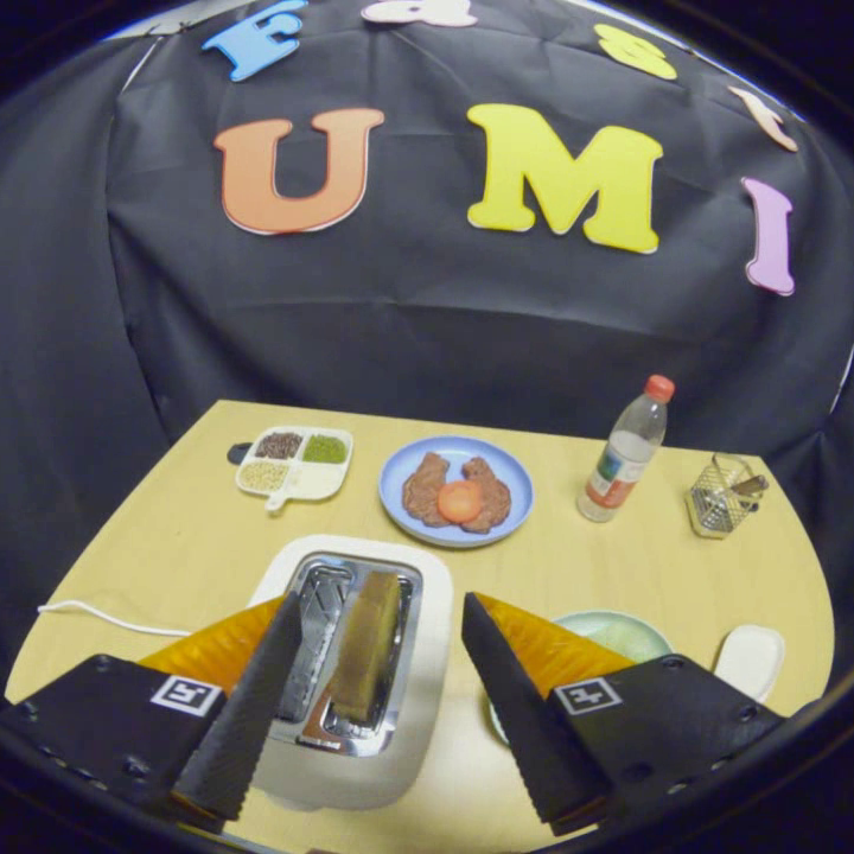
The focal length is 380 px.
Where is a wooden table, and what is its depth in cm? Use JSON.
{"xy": [177, 546], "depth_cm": 39.7}
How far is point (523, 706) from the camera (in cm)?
7.0
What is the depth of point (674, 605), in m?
0.316
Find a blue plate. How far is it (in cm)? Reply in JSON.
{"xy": [503, 469], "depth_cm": 53.3}
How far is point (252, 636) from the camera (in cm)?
10.3
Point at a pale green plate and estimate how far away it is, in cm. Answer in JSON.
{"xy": [629, 629], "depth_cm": 28.3}
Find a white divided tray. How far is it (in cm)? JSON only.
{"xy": [295, 480], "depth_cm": 49.5}
